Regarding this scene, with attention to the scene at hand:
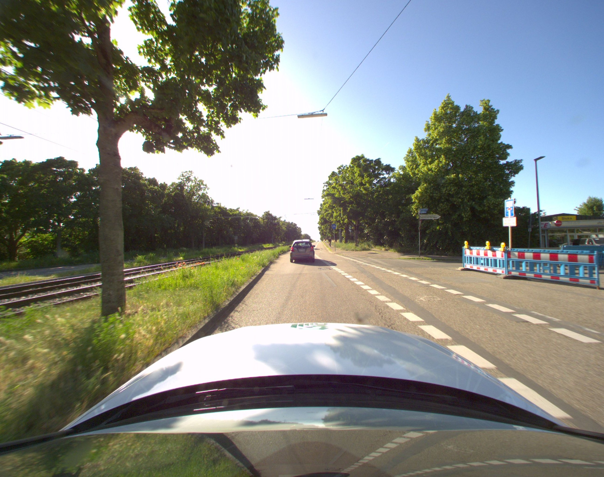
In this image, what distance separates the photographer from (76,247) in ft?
102

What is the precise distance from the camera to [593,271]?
9.45 metres

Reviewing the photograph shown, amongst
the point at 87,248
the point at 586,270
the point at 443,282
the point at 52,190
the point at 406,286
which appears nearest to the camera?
the point at 406,286

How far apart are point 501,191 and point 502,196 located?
810mm

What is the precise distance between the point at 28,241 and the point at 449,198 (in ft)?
164

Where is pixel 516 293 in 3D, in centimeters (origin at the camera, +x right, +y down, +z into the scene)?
(552, 146, 593)

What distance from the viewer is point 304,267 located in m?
11.8

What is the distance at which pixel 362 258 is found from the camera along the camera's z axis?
693 inches

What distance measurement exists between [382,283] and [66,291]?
10.2m

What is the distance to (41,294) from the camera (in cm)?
740

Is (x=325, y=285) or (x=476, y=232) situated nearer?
(x=325, y=285)

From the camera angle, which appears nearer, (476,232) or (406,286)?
(406,286)

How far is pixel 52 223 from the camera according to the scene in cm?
2204

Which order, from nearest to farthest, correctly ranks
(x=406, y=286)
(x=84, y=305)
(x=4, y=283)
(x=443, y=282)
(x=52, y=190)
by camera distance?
(x=84, y=305)
(x=406, y=286)
(x=443, y=282)
(x=4, y=283)
(x=52, y=190)

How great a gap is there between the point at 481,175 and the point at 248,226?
223 feet

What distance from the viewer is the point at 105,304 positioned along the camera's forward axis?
179 inches

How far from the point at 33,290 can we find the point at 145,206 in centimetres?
2582

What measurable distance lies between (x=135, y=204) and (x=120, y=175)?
37136 mm

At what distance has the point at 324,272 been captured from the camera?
10.00 metres

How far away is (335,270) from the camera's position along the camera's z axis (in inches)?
426

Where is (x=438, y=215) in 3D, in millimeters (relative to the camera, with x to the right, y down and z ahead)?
(10084, -1653, 17171)

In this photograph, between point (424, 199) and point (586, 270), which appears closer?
point (586, 270)

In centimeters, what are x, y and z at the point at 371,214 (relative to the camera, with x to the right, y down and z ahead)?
(913, -311, 3152)
